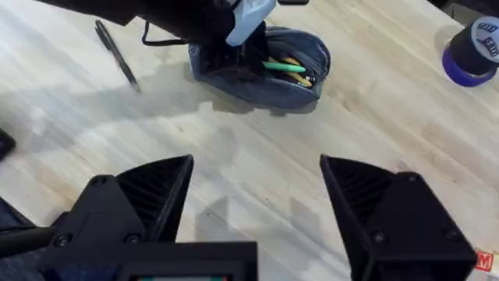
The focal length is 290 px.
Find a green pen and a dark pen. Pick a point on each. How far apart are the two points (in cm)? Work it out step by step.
Green pen: at (279, 66), depth ≈ 47.4 cm
Dark pen: at (104, 36), depth ≈ 48.9 cm
Difference across the image ≈ 30.4 cm
Depth difference = 48.9 − 47.4 = 1.5 cm
Total distance = √(difference across the image² + depth difference²) = √(30.4² + 1.5²) = 30.4 cm
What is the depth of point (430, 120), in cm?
53.3
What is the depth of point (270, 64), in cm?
47.5
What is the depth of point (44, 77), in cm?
46.9
